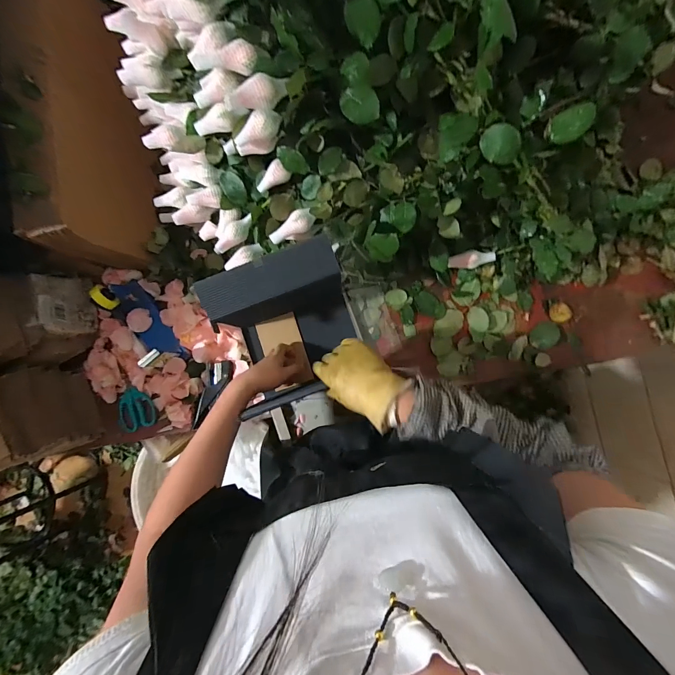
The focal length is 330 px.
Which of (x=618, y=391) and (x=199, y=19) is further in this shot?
(x=618, y=391)

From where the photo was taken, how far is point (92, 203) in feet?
2.053

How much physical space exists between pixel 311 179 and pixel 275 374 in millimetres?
319

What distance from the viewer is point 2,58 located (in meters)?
0.528

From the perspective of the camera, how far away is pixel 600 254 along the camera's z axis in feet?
2.062

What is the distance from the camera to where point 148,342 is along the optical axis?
674 millimetres

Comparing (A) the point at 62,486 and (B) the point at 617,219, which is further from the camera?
(A) the point at 62,486

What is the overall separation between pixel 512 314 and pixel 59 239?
82.1 cm

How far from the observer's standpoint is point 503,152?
393 millimetres

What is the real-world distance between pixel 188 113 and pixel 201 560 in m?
0.578

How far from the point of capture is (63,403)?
0.643 meters

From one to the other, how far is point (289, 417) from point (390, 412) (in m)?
0.312

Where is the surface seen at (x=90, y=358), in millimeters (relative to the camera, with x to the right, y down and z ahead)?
(-514, 43, 694)

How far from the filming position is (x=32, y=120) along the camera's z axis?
0.536 metres

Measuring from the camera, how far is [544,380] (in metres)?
1.416

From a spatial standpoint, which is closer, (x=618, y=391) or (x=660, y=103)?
(x=660, y=103)

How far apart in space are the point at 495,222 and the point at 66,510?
196.5 cm

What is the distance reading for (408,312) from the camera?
67.8 centimetres

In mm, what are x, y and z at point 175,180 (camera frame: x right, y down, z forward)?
(-282, -274, 582)

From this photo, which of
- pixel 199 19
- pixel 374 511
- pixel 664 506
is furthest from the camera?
pixel 664 506

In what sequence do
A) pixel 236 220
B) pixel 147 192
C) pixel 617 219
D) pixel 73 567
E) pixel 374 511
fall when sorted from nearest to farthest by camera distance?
pixel 374 511 → pixel 236 220 → pixel 617 219 → pixel 147 192 → pixel 73 567

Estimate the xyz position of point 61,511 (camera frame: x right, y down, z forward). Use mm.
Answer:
(-1198, 758, 1450)

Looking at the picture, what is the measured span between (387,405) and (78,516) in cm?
178.2
